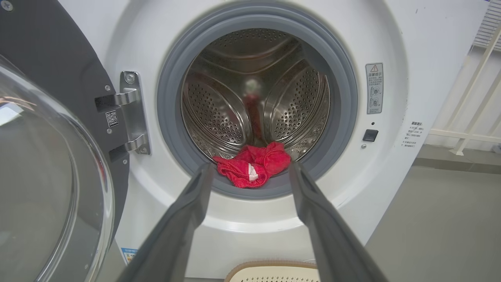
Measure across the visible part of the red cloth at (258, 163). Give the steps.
Physical size: about 15.1 cm
Endpoints: (224, 175), (287, 154)
Size in pixels = sqrt((287 - 224)^2 + (175 - 154)^2) = 66 px
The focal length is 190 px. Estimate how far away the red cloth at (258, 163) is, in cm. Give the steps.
Depth = focal length * physical size / size in pixels = 190 * 15.1 / 66 = 43.5 cm
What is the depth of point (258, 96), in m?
0.66
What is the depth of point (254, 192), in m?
0.40
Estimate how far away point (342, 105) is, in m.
0.31
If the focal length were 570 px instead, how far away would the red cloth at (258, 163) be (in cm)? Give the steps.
Depth = focal length * physical size / size in pixels = 570 * 15.1 / 66 = 130.4 cm
